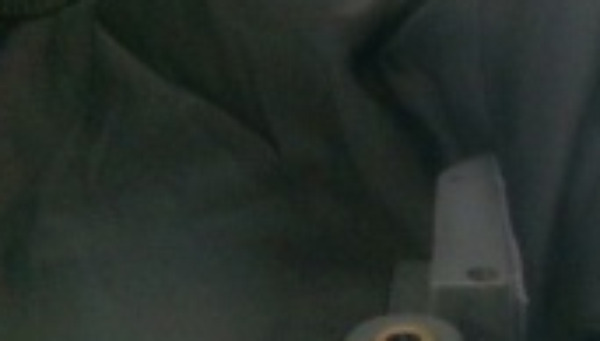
- Looking from the camera, how much further away is the surface at column 100, row 156 than the surface at column 394, row 184? Answer in cm.
= 3.9
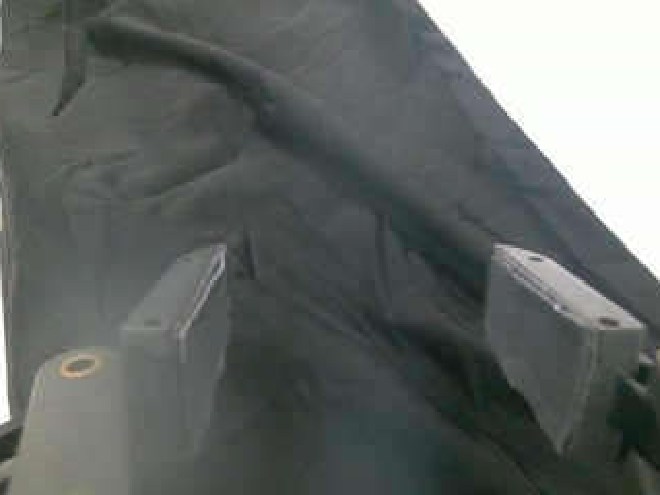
- Looking from the camera, how much further away is the surface at column 535, row 52 than the surface at column 601, row 269? Answer in cm.
= 6.3
